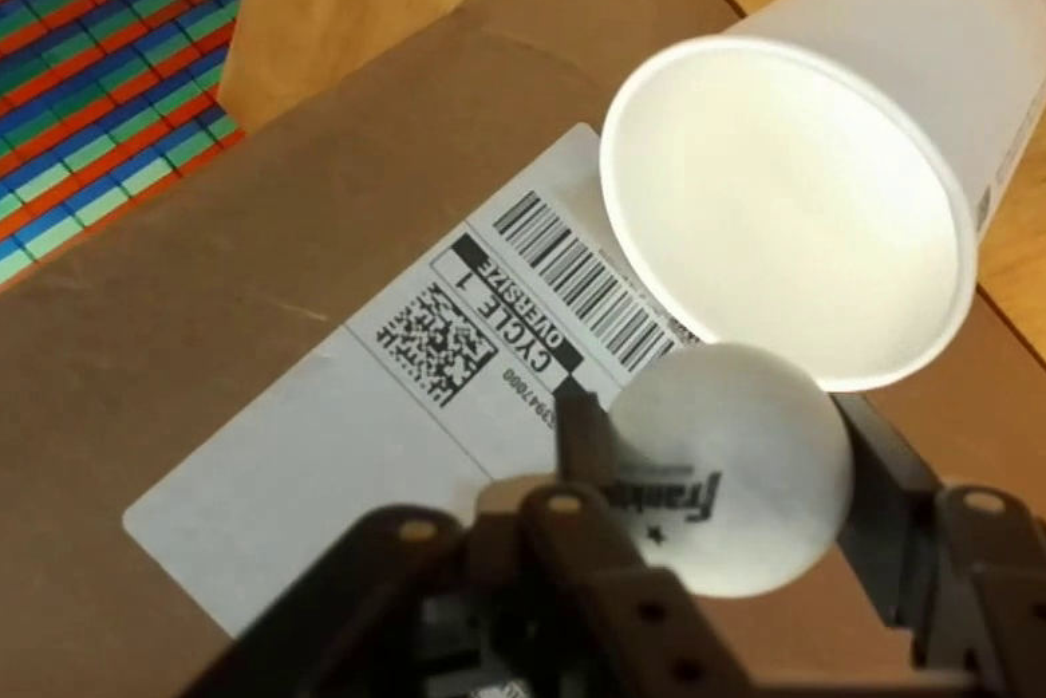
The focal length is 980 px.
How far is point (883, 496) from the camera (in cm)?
14.1
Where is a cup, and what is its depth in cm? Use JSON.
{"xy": [963, 63], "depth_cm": 19.6}
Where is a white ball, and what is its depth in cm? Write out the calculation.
Pixel: (750, 438)
Opposite edges: (721, 346), (745, 597)
Span in pixels = sqrt((745 - 721)**2 + (597 - 346)**2) = 252 px
Actual span ~ 3.8 cm
Depth = focal length * actual span / span in pixels = 980 * 3.8 / 252 = 14.8 cm
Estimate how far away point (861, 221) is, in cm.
21.6
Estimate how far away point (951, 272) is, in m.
0.191
